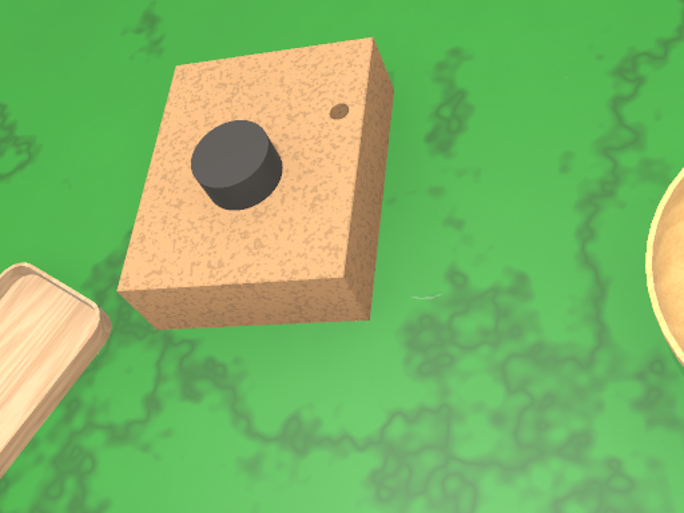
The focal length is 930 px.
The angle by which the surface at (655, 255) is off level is 72°.
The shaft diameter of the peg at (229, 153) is 3 cm.
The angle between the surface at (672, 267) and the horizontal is 51°.
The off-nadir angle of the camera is 36°.
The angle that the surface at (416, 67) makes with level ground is 0°.
